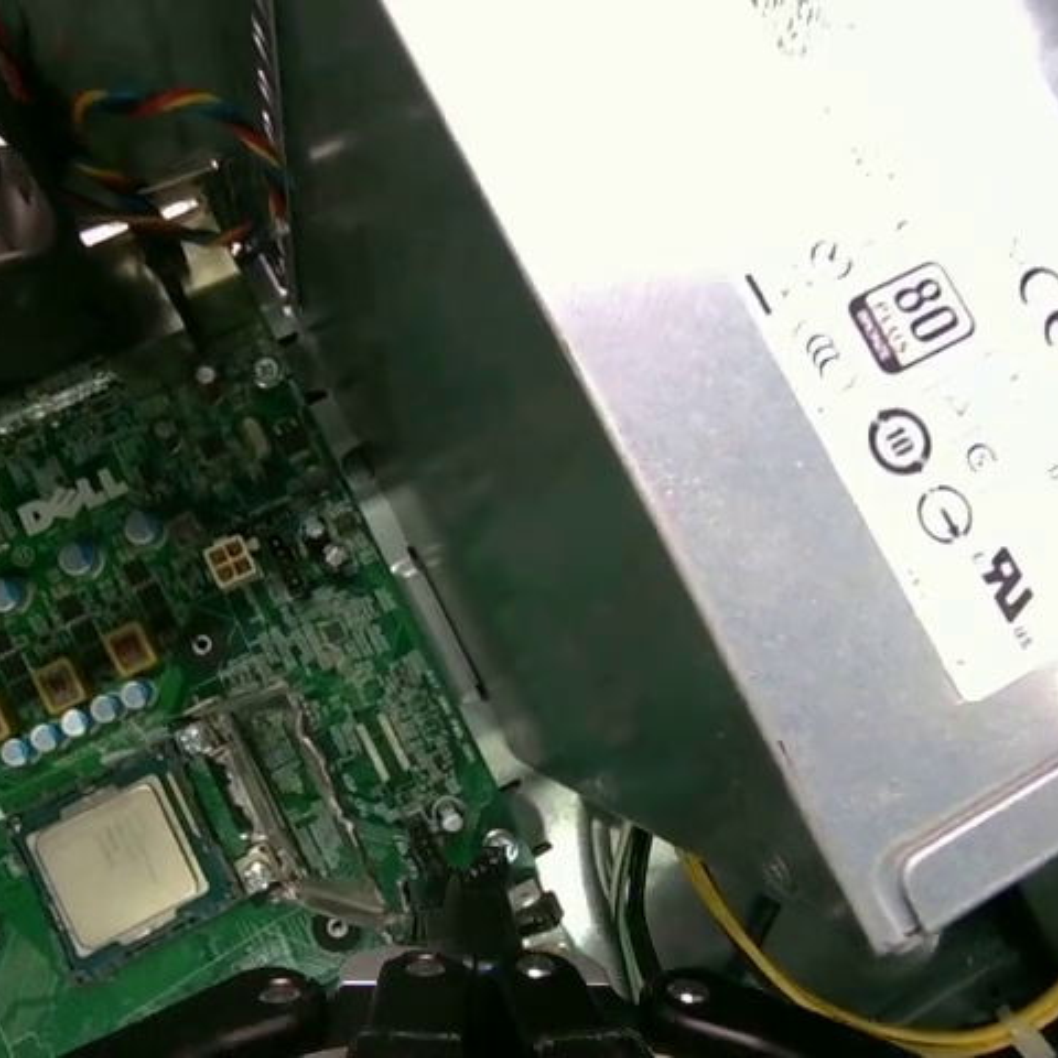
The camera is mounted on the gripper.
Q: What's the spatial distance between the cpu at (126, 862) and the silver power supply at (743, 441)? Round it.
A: 17cm
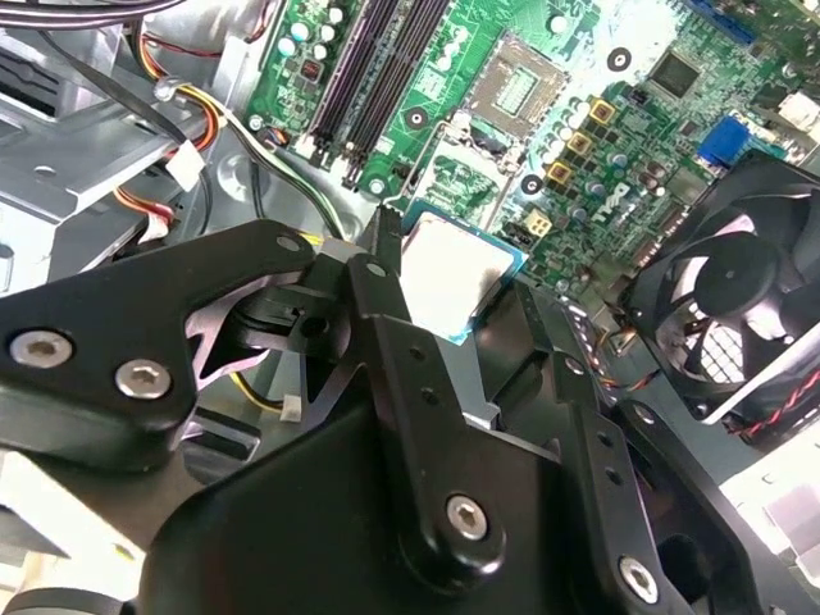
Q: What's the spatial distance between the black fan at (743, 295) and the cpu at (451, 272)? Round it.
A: 13cm
